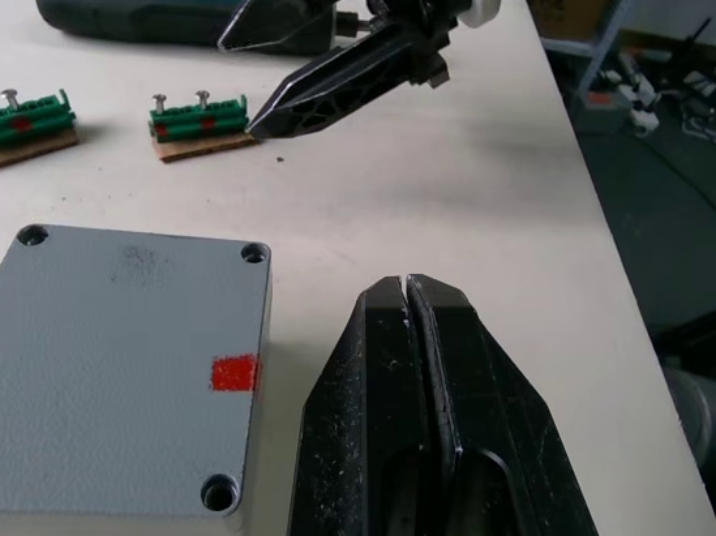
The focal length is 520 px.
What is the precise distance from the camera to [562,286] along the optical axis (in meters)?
0.232

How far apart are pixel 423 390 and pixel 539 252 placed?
195mm

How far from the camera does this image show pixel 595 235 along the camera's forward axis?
257 millimetres

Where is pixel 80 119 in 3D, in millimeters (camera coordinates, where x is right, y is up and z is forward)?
(-141, 75, 255)

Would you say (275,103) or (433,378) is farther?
(275,103)

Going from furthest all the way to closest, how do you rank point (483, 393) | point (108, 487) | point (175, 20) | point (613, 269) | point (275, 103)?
point (175, 20) → point (613, 269) → point (275, 103) → point (108, 487) → point (483, 393)

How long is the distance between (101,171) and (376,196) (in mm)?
130

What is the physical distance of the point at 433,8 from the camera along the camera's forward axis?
19.2 cm

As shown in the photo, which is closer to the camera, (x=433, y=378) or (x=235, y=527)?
(x=433, y=378)

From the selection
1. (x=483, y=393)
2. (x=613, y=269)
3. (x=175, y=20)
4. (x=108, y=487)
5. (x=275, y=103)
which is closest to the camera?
(x=483, y=393)

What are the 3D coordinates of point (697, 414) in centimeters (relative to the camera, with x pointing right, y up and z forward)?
(21.3, -9.2, 32.2)

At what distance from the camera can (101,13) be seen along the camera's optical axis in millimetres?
279

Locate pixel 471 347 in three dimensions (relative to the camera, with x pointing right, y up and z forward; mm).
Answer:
(16, -11, 72)

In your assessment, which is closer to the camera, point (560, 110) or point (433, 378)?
point (433, 378)

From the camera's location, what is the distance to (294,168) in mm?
254

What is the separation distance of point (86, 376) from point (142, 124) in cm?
17.7

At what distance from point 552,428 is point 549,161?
0.829 feet

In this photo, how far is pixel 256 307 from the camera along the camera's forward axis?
0.456ft

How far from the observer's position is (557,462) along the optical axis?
0.061 meters

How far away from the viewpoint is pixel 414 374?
0.220 ft

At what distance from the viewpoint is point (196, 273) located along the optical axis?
142 millimetres
